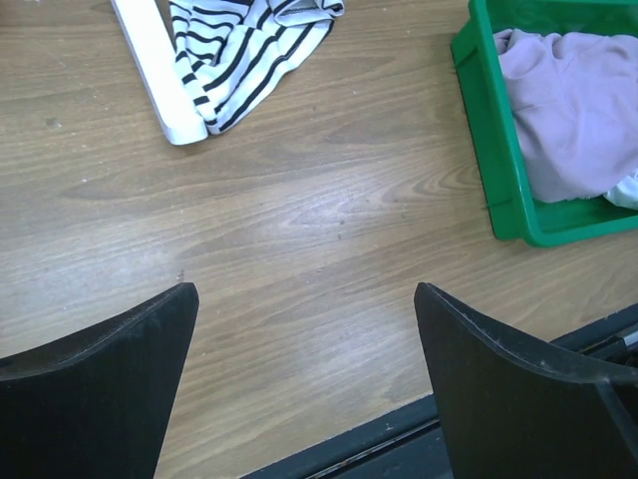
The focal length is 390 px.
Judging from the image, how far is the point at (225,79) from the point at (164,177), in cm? ~9.2 cm.
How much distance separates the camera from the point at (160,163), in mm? ~317 mm.
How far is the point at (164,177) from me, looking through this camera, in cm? ~31.6 cm.
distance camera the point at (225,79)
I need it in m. ~0.310 m.
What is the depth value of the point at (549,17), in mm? ~411 mm.
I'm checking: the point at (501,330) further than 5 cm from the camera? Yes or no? Yes.
